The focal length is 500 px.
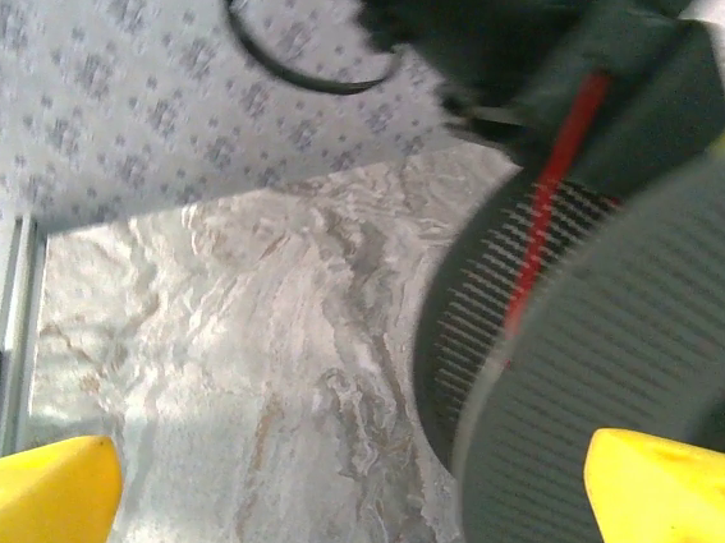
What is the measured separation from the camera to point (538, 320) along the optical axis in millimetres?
130

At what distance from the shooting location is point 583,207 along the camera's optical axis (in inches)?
6.93

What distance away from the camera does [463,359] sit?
0.201 meters

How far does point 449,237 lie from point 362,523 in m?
0.335

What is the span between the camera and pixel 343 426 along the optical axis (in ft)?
1.433

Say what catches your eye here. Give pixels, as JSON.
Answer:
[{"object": "cable", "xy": [544, 220]}]

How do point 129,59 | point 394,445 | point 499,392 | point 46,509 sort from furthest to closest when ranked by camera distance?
point 129,59
point 394,445
point 499,392
point 46,509

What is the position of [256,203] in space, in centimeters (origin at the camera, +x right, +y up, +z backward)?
(-13.8, 8.8, -64.2)

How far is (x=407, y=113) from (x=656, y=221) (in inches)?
25.60

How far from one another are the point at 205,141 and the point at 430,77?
32.5 cm

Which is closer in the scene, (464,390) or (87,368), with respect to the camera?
(464,390)

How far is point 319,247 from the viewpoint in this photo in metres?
0.588

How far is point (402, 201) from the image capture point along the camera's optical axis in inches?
25.33

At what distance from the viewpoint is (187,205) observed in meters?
0.644

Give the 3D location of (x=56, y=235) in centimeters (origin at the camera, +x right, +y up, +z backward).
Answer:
(-38.1, 4.5, -60.6)

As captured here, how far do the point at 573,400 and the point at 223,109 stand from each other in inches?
23.47

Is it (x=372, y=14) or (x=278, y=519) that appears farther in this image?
(x=278, y=519)

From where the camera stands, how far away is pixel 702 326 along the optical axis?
0.135 metres
